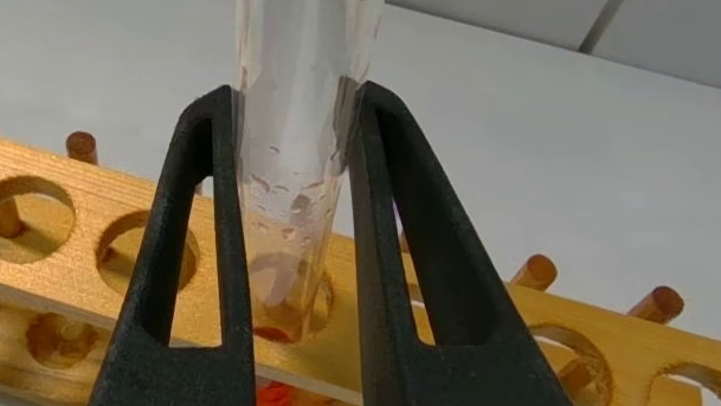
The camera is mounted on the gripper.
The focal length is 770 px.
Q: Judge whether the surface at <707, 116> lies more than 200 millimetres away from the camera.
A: Yes
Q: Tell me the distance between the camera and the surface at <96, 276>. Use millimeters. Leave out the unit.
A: 159
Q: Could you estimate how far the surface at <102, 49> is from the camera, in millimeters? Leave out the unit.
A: 306
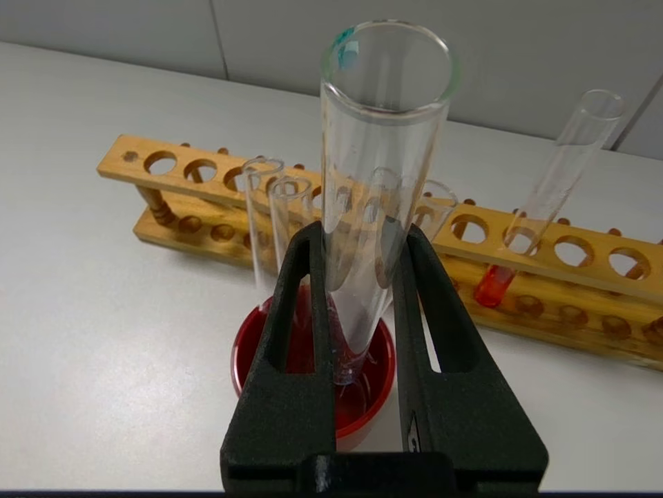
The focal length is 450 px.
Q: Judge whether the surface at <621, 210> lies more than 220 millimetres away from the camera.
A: Yes
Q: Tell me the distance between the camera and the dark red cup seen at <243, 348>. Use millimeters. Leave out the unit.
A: 227
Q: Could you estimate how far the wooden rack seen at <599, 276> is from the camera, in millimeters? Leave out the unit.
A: 253
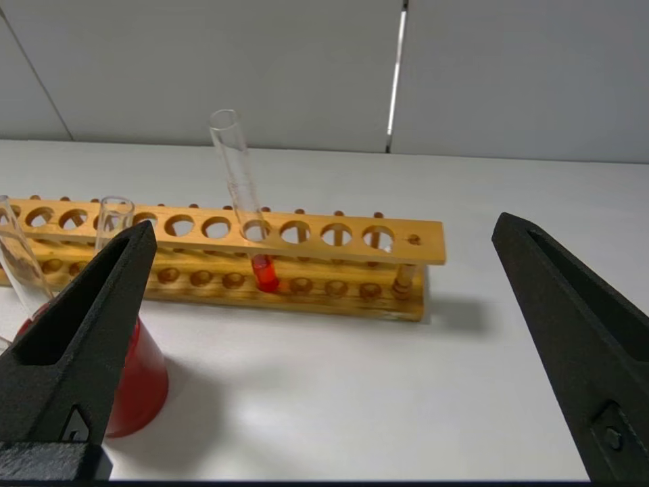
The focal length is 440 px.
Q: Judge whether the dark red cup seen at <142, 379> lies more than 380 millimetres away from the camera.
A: No
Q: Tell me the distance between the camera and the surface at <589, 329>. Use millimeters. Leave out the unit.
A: 88
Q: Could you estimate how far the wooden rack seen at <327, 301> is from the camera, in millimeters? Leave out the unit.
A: 369
